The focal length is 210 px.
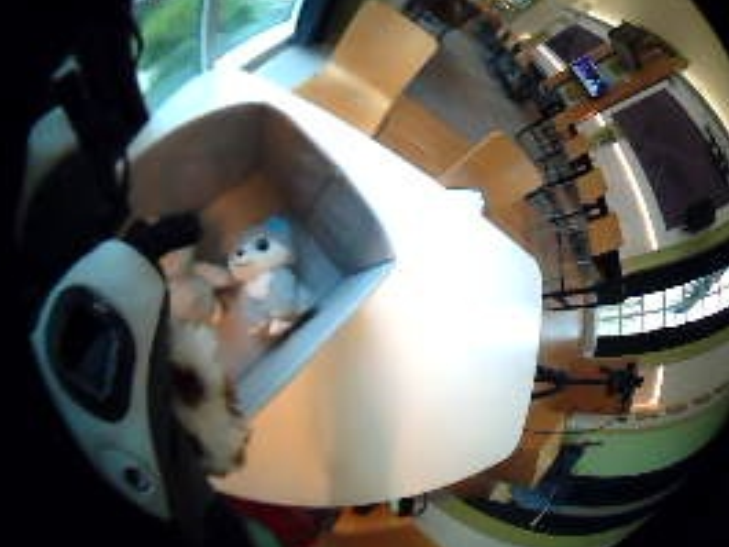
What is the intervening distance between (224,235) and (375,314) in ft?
1.000

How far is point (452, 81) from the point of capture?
1569 millimetres

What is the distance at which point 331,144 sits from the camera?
384 mm

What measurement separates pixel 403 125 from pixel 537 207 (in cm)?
215.8

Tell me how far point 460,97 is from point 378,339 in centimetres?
264.1

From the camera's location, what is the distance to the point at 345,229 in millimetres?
271

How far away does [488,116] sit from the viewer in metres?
1.792

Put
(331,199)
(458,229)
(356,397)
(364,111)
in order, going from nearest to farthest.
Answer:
(331,199), (356,397), (458,229), (364,111)

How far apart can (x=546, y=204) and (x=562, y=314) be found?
58.48 inches

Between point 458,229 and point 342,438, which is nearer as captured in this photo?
point 342,438

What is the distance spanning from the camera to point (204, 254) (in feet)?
1.005

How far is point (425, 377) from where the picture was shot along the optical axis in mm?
395

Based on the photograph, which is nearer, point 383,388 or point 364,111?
point 383,388

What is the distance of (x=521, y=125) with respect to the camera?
1769 millimetres

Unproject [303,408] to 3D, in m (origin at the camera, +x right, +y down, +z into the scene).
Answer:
(-0.106, 0.227, 0.309)

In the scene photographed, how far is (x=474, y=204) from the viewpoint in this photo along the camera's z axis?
0.835 m

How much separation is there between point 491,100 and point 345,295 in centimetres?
288.0

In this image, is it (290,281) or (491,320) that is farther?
(491,320)

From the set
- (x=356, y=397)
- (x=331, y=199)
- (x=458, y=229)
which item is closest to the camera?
(x=331, y=199)

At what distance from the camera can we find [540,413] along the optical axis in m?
1.353

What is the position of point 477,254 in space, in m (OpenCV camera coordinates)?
(0.298, -0.049, 0.499)

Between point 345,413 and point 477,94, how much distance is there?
294.9cm

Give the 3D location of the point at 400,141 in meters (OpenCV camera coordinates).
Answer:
(0.243, -0.962, 1.321)
